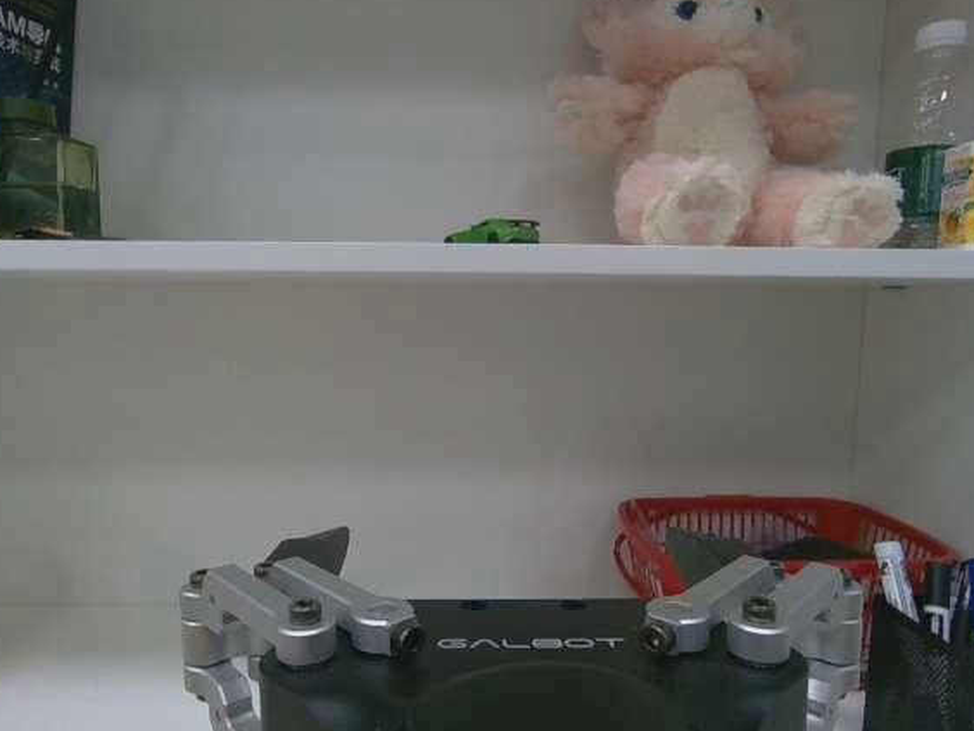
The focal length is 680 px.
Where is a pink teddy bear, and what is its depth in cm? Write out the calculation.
Location: (691, 38)
Endpoints: (555, 101), (855, 104)
Span in pixels = √((855 - 555)² + (104 - 101)²) = 300 px
Physical span ≈ 24.5 cm
Depth = focal length · physical span / span in pixels = 680 · 24.5 / 300 = 55.5 cm
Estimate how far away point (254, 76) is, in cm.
63.9
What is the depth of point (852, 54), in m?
0.646
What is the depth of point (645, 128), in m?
0.554
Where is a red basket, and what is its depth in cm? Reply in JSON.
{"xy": [769, 522], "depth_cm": 68.9}
